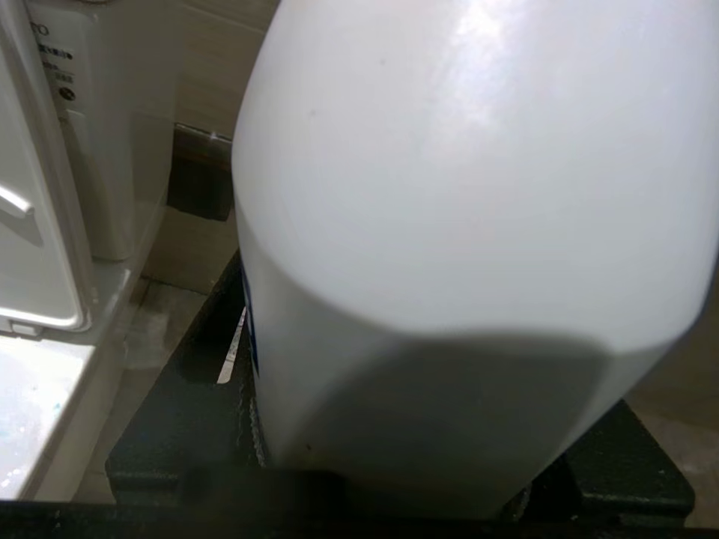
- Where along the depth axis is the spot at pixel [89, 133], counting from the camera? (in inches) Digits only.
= 13.2
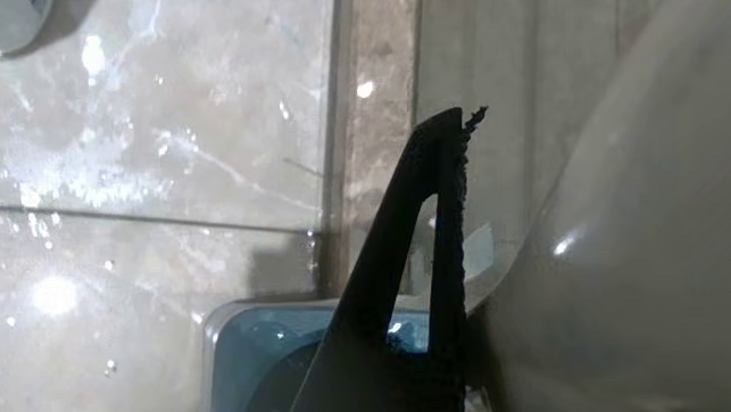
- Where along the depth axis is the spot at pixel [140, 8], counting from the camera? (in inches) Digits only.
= 19.2
